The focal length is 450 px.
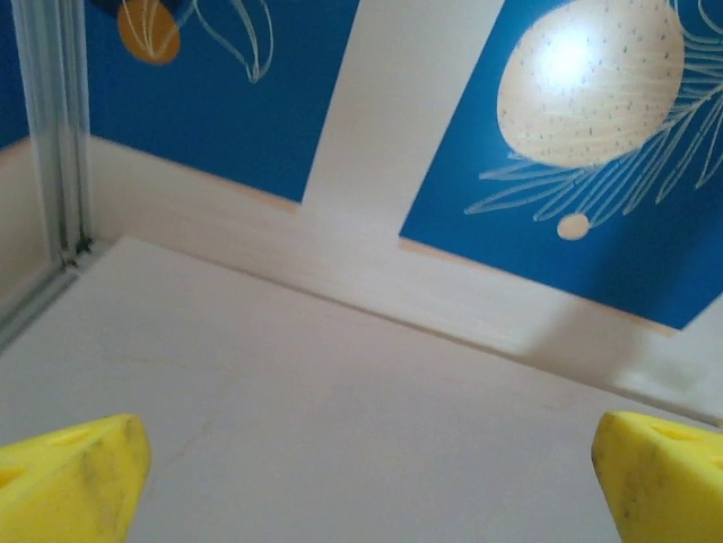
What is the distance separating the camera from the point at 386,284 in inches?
23.38

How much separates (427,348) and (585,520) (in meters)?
0.257

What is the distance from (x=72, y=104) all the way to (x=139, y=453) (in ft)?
1.646

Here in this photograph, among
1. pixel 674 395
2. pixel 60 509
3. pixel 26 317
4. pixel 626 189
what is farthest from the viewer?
pixel 674 395

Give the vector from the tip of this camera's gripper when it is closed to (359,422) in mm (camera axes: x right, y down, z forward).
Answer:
(-4, 128, 384)

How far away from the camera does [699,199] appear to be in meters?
0.490

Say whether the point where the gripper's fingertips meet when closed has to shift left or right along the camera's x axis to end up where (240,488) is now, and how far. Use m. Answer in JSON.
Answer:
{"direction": "left", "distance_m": 0.108}

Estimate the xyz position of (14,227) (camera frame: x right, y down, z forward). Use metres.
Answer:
(-0.366, -0.045, 0.463)

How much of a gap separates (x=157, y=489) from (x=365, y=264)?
1.093 ft

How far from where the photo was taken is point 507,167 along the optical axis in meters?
0.486

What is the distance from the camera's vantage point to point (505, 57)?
421mm

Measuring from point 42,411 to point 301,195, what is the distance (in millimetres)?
328

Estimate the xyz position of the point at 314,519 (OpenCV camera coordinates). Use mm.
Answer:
(-42, 218, 387)

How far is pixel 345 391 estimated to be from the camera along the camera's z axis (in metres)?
0.502

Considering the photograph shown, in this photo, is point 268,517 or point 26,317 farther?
point 26,317

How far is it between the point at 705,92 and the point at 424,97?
270mm

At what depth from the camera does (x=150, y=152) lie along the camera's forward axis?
507mm

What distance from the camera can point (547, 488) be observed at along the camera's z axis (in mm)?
490

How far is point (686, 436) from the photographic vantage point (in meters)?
0.078

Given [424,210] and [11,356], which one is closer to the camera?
[11,356]

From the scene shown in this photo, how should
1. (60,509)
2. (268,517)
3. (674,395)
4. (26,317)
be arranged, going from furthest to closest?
1. (674,395)
2. (26,317)
3. (268,517)
4. (60,509)

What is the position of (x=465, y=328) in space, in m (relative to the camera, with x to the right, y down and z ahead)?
(0.147, 0.081, 0.628)

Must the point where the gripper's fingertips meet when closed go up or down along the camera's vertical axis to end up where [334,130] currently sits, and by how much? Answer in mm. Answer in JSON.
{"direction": "up", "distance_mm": 185}

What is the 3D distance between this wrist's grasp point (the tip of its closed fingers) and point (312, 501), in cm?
35.3

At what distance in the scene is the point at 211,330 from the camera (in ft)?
1.668

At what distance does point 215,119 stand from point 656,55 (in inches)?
17.37

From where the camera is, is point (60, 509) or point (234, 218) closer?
point (60, 509)
